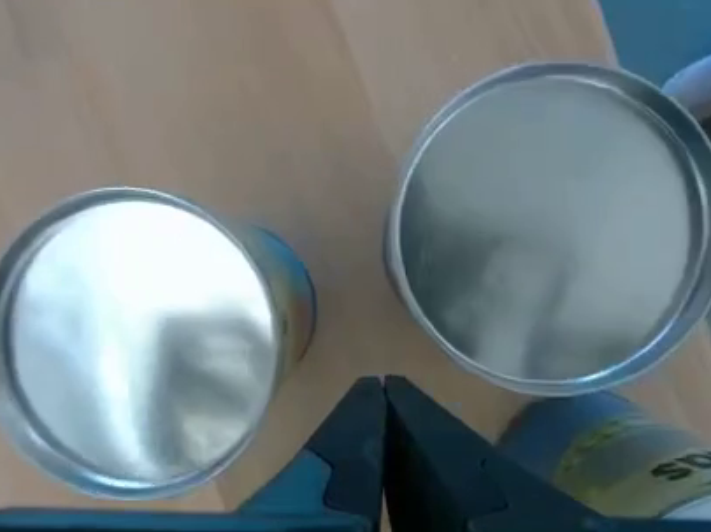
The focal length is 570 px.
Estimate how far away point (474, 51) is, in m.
0.205
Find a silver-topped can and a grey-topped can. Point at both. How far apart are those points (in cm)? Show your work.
Silver-topped can: pixel (151, 306), depth: about 12.5 cm
Grey-topped can: pixel (560, 215), depth: about 11.7 cm
Offset in the image plane: about 8.9 cm
Depth offset = 12.5 - 11.7 = 0.8 cm
Total distance = sqrt(offset in the image plane^2 + depth offset^2) = sqrt(8.9^2 + 0.8^2) = 8.9 cm
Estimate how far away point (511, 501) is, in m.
0.061
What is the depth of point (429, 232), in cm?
11.9
